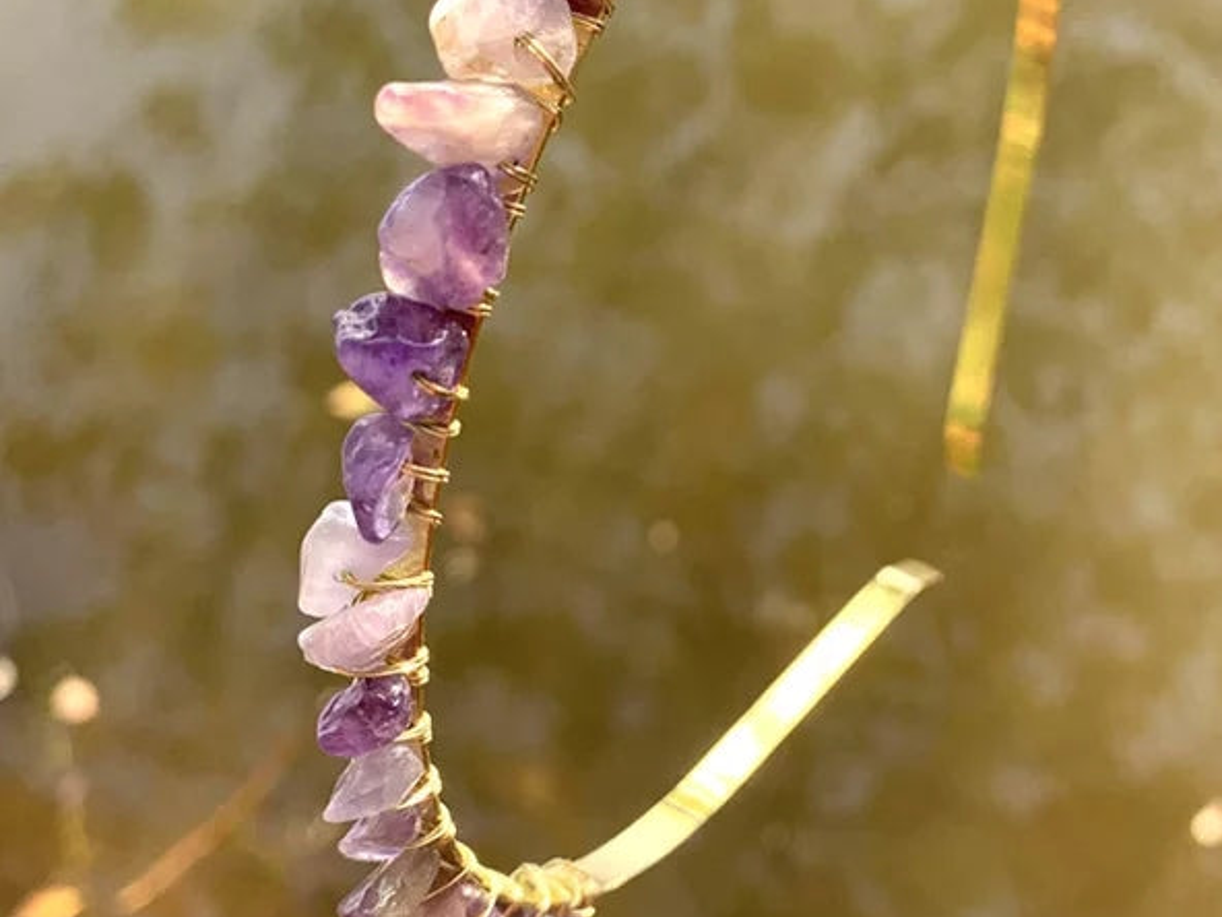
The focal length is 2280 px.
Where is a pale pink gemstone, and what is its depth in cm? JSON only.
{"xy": [461, 120], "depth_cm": 19.9}
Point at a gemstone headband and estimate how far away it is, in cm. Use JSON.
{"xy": [496, 184], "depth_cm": 20.2}
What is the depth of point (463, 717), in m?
0.314
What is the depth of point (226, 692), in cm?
31.3
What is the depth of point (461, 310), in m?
0.202
